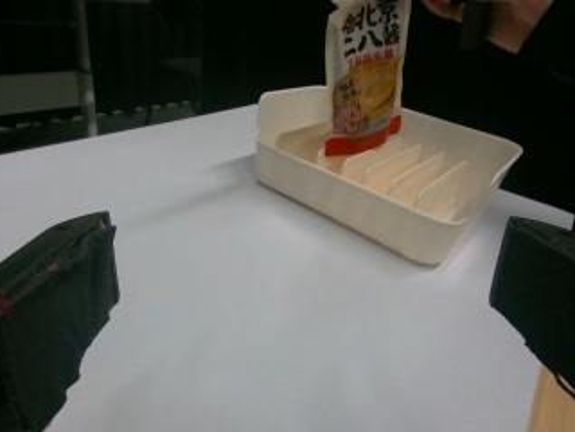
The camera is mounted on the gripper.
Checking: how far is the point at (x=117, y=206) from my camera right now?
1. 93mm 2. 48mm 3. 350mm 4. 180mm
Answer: 3.
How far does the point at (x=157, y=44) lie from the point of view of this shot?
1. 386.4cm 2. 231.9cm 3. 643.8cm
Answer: 2.
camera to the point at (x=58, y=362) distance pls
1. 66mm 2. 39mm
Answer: 1.
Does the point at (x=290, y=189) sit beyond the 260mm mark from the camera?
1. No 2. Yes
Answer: 2.
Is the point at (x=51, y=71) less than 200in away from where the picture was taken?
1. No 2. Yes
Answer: 2.
